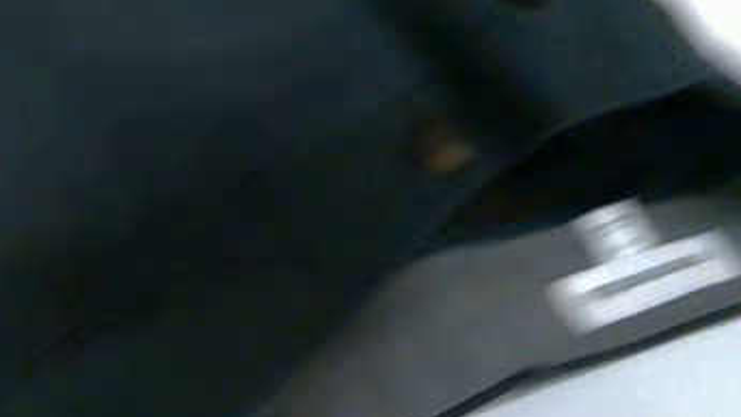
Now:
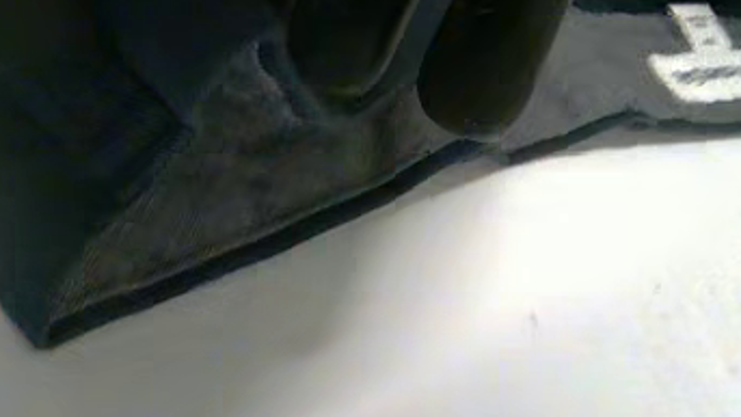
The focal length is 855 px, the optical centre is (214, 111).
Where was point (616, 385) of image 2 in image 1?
out of view
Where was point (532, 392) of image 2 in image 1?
out of view
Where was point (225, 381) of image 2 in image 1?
out of view
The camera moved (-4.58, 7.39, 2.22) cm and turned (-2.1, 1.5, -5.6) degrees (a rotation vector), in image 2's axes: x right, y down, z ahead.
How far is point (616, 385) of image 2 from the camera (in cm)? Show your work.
In image 1: out of view, so can't triangulate
Depth by eye ≈ 16.9 cm
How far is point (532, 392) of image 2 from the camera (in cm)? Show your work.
In image 1: out of view, so can't triangulate
Depth by eye ≈ 16.1 cm
